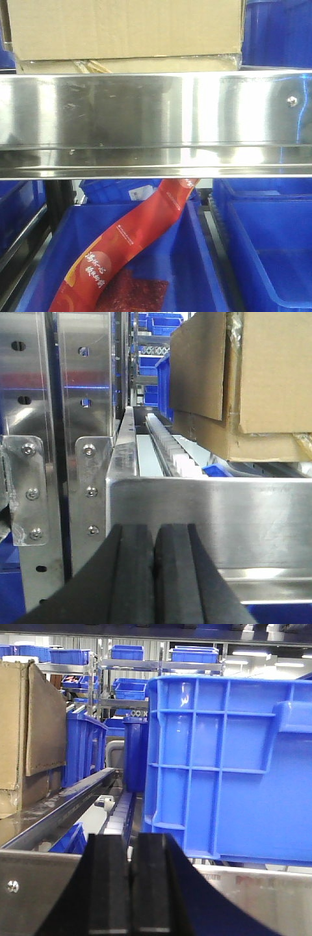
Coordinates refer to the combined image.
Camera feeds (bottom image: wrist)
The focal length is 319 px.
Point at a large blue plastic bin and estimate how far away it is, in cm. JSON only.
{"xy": [240, 767], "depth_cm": 30.5}
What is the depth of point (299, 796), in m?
0.307
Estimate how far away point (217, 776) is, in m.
0.307
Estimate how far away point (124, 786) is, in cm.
75.1
